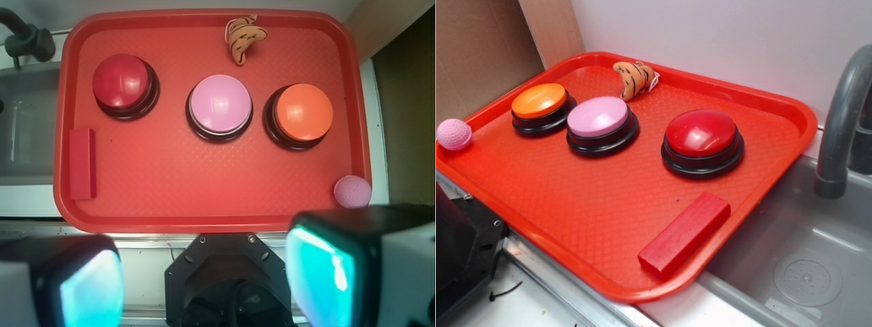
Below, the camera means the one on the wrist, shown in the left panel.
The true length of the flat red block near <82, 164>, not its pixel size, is 8.9 centimeters.
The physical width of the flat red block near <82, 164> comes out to 3.1 centimeters.
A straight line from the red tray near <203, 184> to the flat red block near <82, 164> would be 15.5 centimeters long.
